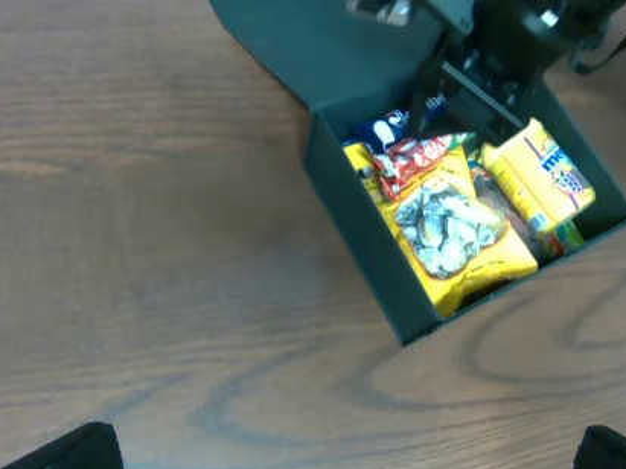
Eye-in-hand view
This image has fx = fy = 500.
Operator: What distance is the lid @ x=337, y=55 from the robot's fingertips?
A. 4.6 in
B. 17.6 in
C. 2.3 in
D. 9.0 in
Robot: B
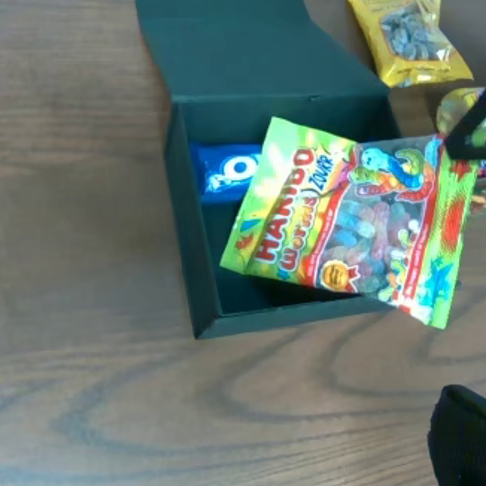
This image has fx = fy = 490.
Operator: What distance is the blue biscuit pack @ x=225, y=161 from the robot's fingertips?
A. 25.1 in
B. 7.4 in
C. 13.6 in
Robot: C
